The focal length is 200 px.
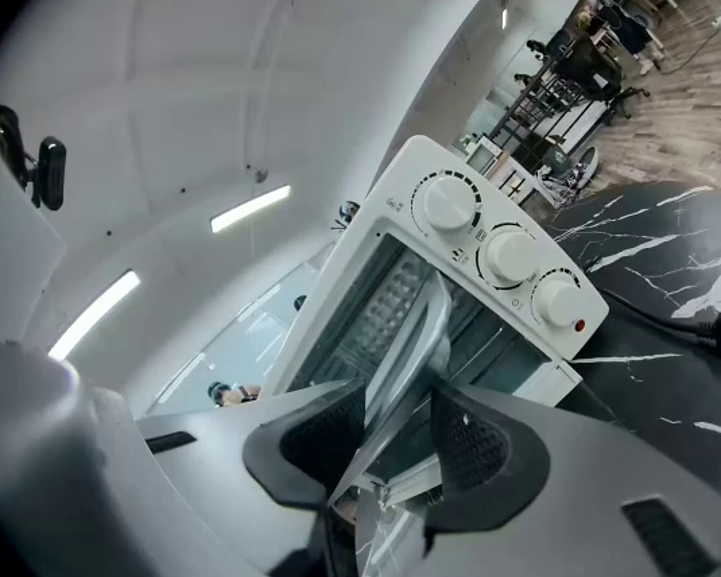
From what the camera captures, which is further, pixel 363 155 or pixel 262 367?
pixel 363 155

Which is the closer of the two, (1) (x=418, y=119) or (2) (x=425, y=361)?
(2) (x=425, y=361)

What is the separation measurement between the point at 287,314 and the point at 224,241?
1.530 metres

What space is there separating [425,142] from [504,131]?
328.3 centimetres

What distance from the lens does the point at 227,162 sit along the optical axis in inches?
97.88

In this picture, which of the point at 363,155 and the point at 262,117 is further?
the point at 363,155

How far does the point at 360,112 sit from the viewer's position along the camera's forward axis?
262.7 cm

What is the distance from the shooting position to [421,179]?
13.5 centimetres

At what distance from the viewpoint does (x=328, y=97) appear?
2455 millimetres

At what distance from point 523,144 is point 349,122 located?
8.800ft

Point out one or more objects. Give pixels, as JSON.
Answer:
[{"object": "tray", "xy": [407, 332]}]

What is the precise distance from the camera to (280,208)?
3.545 metres

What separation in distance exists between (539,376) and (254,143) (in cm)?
371.6

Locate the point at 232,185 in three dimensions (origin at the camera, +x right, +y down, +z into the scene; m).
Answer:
(-2.036, -1.562, 2.794)

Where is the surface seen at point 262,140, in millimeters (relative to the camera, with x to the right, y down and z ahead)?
(-1547, -2167, 2577)

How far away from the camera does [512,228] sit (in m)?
0.124

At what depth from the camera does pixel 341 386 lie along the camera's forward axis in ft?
0.324

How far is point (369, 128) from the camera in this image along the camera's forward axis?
273.9 cm
